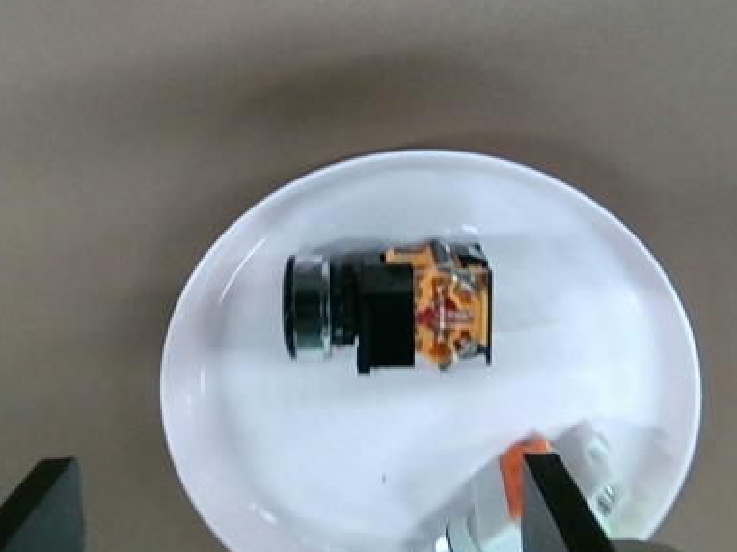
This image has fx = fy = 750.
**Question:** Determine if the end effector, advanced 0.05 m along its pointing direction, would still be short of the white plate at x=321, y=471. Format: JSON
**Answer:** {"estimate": true}

